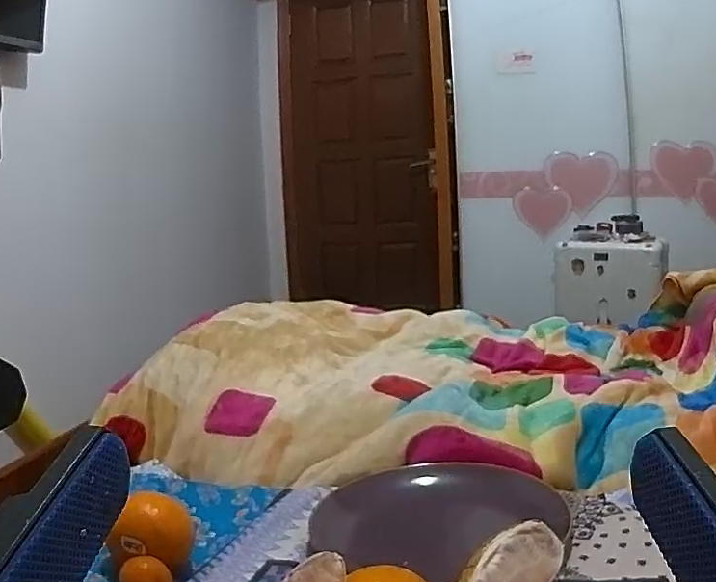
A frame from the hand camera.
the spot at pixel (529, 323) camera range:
7.2ft
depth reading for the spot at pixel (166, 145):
7.2ft
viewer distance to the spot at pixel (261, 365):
3.0ft
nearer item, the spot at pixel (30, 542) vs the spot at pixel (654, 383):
The spot at pixel (30, 542)
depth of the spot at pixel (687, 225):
6.5ft
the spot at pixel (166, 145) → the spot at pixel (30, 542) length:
7.5ft
